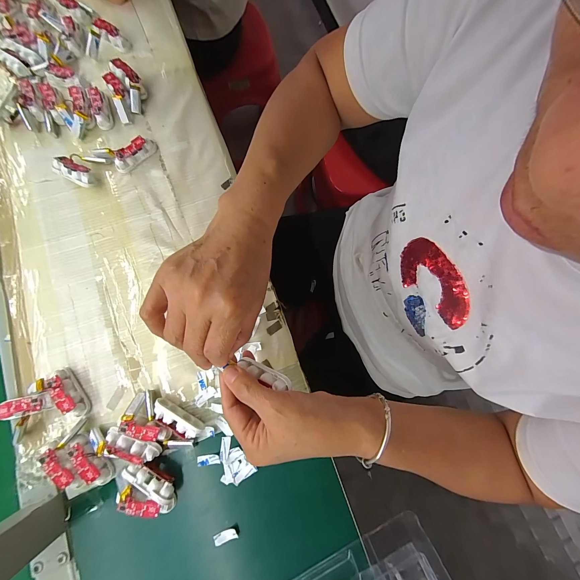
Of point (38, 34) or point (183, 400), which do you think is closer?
point (183, 400)

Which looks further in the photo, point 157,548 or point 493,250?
point 157,548

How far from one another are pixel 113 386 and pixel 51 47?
0.508 meters

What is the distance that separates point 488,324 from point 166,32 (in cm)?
58.9

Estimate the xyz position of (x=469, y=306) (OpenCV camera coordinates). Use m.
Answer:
(0.162, 0.015, 0.241)

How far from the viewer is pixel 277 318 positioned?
340mm

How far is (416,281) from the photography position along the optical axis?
0.280 m

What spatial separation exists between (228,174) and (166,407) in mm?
310

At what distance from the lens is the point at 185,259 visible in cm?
20.4

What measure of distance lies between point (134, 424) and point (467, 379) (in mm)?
355

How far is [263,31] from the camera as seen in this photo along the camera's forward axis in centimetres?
74.7

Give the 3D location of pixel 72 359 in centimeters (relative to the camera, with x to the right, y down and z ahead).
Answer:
(-26.8, 8.5, 32.8)

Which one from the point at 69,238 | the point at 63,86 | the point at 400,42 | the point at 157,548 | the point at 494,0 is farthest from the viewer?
the point at 63,86

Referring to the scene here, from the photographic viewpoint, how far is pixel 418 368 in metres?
0.396

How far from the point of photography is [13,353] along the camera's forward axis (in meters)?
0.325

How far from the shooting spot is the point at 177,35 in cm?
41.2

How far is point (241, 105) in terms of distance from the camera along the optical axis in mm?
842

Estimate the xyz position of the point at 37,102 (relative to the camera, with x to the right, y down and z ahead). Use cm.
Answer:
(-36.1, -26.8, 38.1)

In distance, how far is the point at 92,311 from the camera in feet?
1.105

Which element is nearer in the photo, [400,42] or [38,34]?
[400,42]

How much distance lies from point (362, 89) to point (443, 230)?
15.2 centimetres

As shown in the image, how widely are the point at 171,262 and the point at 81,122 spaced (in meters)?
0.340

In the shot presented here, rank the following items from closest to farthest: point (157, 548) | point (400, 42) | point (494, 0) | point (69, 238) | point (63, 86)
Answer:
1. point (494, 0)
2. point (400, 42)
3. point (157, 548)
4. point (69, 238)
5. point (63, 86)
